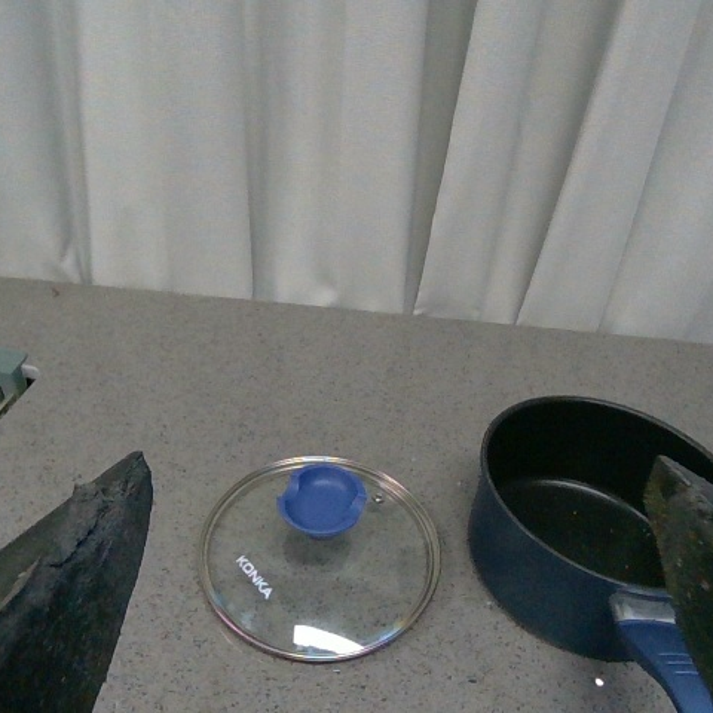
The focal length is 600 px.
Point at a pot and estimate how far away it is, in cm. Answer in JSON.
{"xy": [563, 449], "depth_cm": 47.3}
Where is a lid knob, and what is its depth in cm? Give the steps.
Pixel: (321, 504)
Opposite edges: (290, 480), (355, 520)
Size in the image = sqrt((355 - 290)**2 + (520 - 480)**2) = 76 px
Physical size ~ 5.4 cm
Distance = focal length * physical size / size in the image = 600 * 5.4 / 76 = 42.6 cm
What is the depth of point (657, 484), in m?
0.096
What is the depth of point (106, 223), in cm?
69.6
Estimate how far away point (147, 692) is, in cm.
33.2
